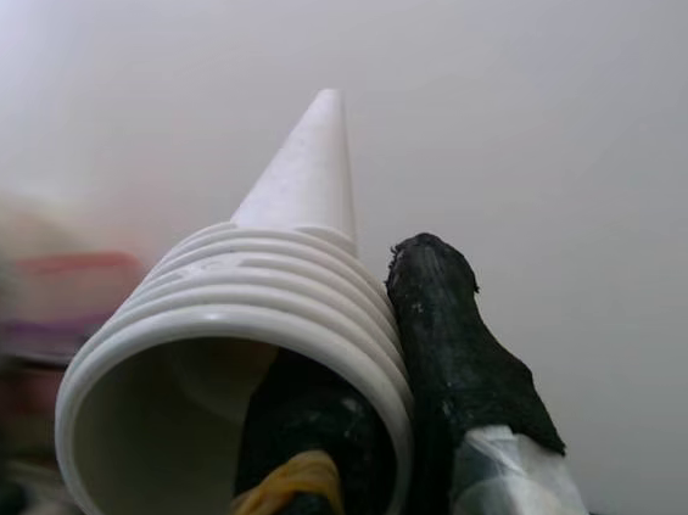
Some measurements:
I'd like to know the distance between the surface at (415, 458) and the surface at (241, 294). [cm] Roughly is fine. -> 3cm
What's the distance between the surface at (7, 285) and the surface at (71, 99)? [cm] Roughly is fine. -> 36cm
From where the camera sits, does the surface at (71, 99) lie nearer than the surface at (415, 458)? Reply YES or NO. -> NO
If you measured from the camera, would the surface at (55, 251) or the surface at (100, 453) be closer? -> the surface at (100, 453)
Please tell me the depth of the surface at (241, 294) as seen from the camera. [cm] Roughly is fine. -> 6cm
the surface at (7, 285) vs the surface at (166, 276), which is further away -> the surface at (7, 285)
What's the straight distance from the surface at (55, 251) over to the surface at (100, 453)? [cm] Roughly is fine. -> 96cm
